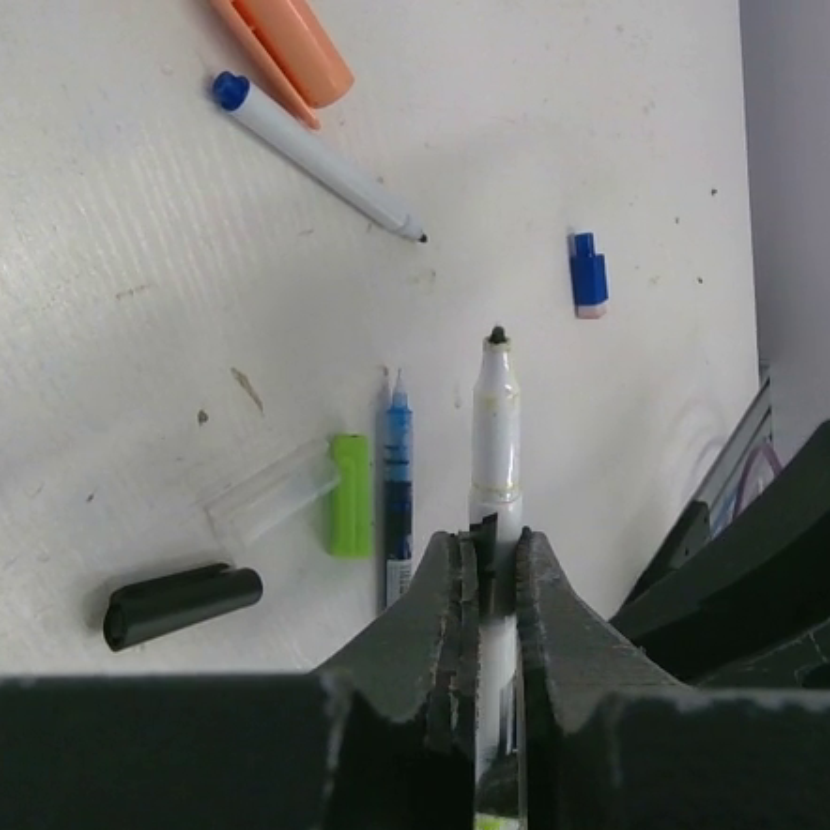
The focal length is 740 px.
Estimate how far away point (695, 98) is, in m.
0.46
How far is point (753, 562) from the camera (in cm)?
17.5
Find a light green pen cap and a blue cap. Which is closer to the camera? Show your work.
Light green pen cap: pixel (352, 449), depth ~ 23.4 cm
Blue cap: pixel (588, 273), depth ~ 34.9 cm
Depths: 23.4 < 34.9
Answer: light green pen cap
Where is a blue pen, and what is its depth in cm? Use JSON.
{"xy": [397, 449], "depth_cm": 25.4}
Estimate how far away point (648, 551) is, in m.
0.47
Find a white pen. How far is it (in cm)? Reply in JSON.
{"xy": [233, 92], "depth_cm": 18.7}
